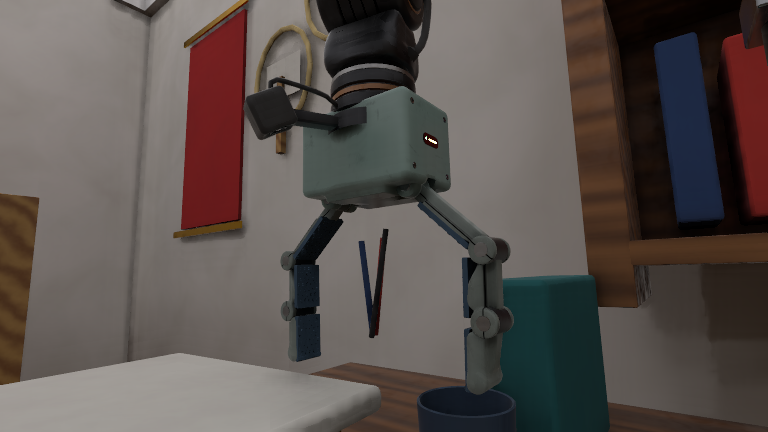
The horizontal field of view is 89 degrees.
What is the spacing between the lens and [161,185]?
2083mm

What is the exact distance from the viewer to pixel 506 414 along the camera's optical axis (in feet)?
0.81

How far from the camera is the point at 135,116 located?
2287 millimetres

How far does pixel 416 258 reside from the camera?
1068 millimetres

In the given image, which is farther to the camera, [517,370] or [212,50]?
[212,50]

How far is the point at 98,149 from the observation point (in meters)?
2.12

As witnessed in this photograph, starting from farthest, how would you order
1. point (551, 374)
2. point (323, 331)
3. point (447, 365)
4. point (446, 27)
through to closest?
point (323, 331) > point (446, 27) > point (447, 365) > point (551, 374)

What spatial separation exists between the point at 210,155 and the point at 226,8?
71.5 cm

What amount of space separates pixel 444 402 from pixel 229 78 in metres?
1.78

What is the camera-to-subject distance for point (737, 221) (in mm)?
551

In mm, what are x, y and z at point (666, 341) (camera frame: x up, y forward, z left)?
(-231, 721, -521)

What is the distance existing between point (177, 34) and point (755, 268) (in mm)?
2558

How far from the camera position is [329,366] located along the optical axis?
1.22m

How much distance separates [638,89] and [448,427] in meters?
0.65

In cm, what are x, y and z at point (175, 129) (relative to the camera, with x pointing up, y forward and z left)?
(45.4, 205.0, 109.4)

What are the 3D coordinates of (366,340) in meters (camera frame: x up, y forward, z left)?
(-0.364, 1.143, 0.051)

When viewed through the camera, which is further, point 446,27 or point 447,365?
point 446,27

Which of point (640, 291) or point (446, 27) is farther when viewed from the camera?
point (446, 27)

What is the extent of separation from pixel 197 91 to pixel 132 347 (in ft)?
4.58

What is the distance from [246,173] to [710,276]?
1.49m

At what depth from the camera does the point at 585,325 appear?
0.41 metres

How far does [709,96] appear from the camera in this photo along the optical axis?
0.58 meters

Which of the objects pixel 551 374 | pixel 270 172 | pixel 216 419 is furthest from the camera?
pixel 270 172
